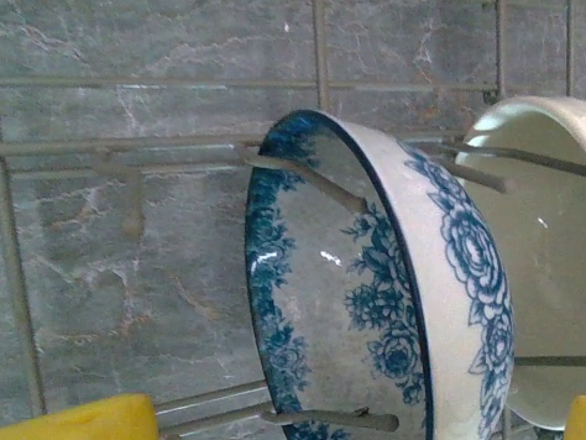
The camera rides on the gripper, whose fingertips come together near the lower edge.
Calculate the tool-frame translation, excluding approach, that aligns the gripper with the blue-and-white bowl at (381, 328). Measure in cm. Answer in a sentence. Aligning the claw with the blue-and-white bowl at (381, 328) in the gripper's frame takes 0.7 centimetres to the right and 3.6 centimetres down.
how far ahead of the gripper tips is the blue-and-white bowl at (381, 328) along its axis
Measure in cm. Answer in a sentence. Moving straight along its axis, the tool tip reaches the level of the blue-and-white bowl at (381, 328) after 7.8 centimetres.
